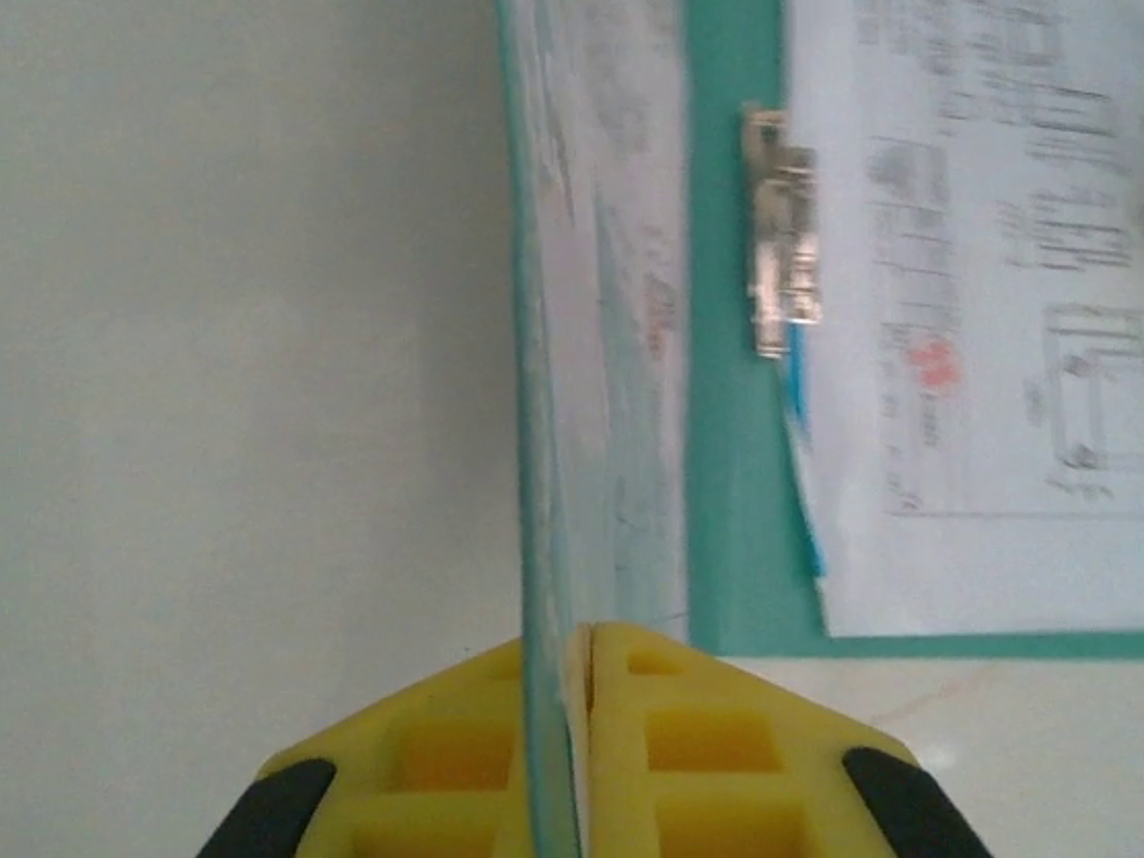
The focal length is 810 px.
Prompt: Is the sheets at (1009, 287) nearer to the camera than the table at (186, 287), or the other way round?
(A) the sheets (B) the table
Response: B

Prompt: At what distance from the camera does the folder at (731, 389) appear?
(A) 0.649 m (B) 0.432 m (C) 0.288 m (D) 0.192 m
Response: C

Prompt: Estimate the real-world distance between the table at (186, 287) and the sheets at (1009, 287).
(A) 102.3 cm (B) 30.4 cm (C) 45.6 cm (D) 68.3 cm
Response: B

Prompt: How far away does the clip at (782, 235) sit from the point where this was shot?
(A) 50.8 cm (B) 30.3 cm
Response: B

